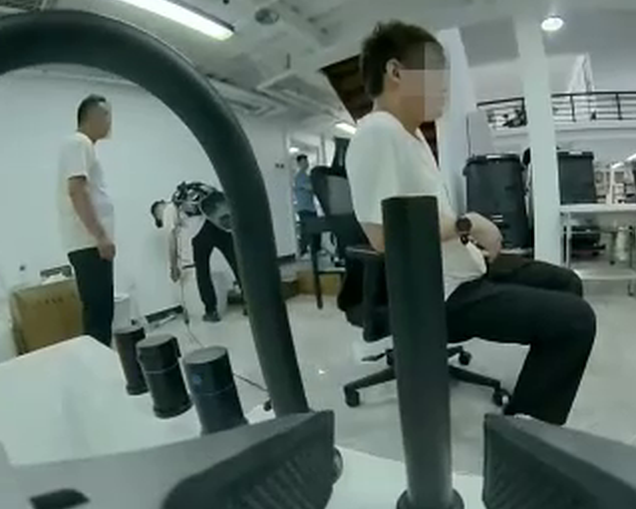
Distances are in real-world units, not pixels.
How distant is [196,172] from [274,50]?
5.746ft

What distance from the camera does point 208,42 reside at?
3100 mm

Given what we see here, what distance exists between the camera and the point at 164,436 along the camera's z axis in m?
0.302

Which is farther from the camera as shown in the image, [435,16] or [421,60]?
[435,16]

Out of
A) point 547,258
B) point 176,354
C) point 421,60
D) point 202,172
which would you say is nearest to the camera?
point 176,354

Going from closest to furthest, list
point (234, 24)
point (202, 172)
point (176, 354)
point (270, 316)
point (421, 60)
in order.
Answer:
point (270, 316) → point (176, 354) → point (421, 60) → point (234, 24) → point (202, 172)

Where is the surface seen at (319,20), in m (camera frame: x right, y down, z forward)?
(-0.111, -2.460, 2.830)

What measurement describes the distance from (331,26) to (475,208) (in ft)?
8.281

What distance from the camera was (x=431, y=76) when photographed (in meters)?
0.643

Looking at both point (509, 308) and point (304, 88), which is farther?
point (304, 88)

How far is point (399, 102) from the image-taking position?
695 millimetres

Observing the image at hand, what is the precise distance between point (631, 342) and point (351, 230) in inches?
68.21

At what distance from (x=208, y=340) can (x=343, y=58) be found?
127.19 inches

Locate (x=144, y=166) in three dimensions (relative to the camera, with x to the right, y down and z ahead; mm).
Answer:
(-2005, -983, 3370)

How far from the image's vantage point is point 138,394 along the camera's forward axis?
1.284 ft

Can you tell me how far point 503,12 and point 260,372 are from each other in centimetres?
357.7

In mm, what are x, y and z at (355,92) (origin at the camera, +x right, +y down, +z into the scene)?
(421, -2180, 3820)

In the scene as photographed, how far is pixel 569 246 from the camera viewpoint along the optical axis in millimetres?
1702

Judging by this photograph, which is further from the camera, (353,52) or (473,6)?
(353,52)

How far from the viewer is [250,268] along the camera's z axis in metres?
0.177

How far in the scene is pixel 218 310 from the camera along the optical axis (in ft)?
10.913

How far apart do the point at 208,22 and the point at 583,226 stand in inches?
147.25

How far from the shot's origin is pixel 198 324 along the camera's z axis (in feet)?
10.193
